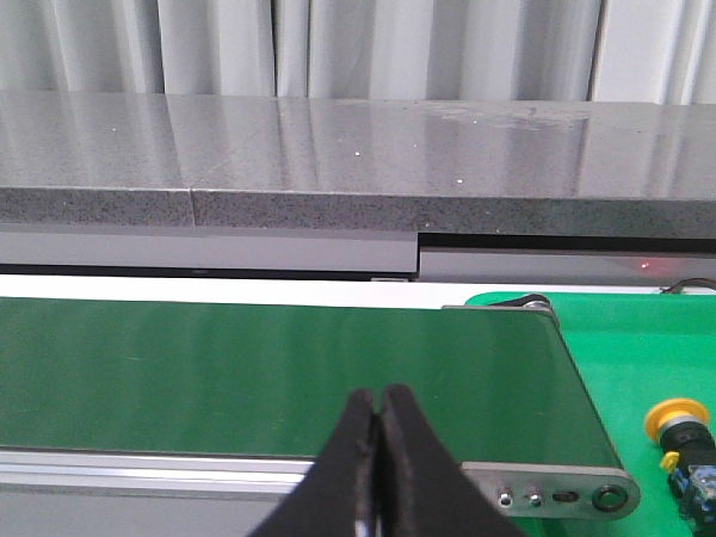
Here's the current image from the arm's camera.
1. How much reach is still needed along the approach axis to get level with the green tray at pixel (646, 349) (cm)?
34.2
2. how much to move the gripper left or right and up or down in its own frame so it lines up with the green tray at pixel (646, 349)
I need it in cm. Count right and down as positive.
(21.7, 16.1)
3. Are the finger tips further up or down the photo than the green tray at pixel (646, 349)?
down
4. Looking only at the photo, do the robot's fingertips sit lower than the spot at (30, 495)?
no
